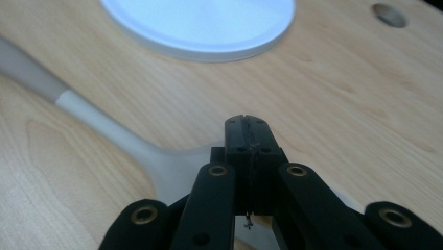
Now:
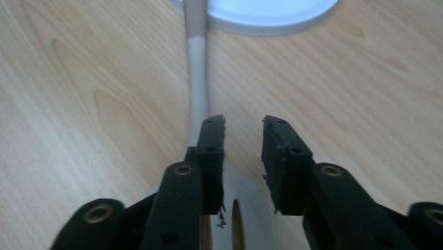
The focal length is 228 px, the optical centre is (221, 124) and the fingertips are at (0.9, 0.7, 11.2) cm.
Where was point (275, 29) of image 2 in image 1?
[225, 55]
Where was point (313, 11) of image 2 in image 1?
[262, 39]
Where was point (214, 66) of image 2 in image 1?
[163, 91]
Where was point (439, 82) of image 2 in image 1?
[384, 103]
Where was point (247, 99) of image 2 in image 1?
[196, 124]
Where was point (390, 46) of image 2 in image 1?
[337, 70]
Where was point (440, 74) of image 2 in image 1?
[384, 95]
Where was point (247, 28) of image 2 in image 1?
[198, 55]
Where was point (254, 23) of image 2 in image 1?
[204, 50]
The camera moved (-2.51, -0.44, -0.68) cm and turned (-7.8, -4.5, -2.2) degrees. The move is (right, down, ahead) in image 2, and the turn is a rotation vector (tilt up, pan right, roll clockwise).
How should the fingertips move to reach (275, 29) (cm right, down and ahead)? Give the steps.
In image 1: (225, 55)
Lens distortion: small
Corrected for the turn = (225, 55) rotated by (7.8, 4.5, 2.2) degrees = (247, 20)
Parallax in x = 247 − 275 = -28 px
Pixels from centre = 247 − 221 = 26 px
Depth = (focal length × move right − pixels from centre × move ahead) ÷ parallax = (228 × (-2.51) − 26 × (-0.68)) ÷ (-28) = (-572.28 − (-17.68)) ÷ (-28) = -554.6 ÷ (-28) = 19.8 cm
Right of the camera = (x − centre x) × depth ÷ focal length = (275 − 221) × 19.8 ÷ 228 = 4.7 cm
Down from the camera = (y − centre y) × depth ÷ focal length = (29 − 124) × 19.8 ÷ 228 = -8.2 cm
Offset = (right, down, depth) − fingertips = (4.7, -8.2, 19.8) − (0.9, 0.7, 11.2) = (3.8, -8.9, 8.6) cm
Between the fingers? no
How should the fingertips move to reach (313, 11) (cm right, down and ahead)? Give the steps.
In image 1: (262, 39)
Lens distortion: small
Corrected for the turn = (262, 39) rotated by (7.8, 4.5, 2.2) degrees = (288, 2)
Parallax in x = 288 − 313 = -25 px
Pixels from centre = 288 − 221 = 67 px
Depth = (focal length × move right − pixels from centre × move ahead) ÷ parallax = (228 × (-2.51) − 67 × (-0.68)) ÷ (-25) = (-572.28 − (-45.56)) ÷ (-25) = -526.72 ÷ (-25) = 21.1 cm
Right of the camera ≈ 8.6 cm
Down from the camera ≈ -10.6 cm
Offset = (right, down, depth) − fingertips = (8.6, -10.6, 21.1) − (0.9, 0.7, 11.2) = (7.7, -11.3, 9.9) cm
Between the fingers? no
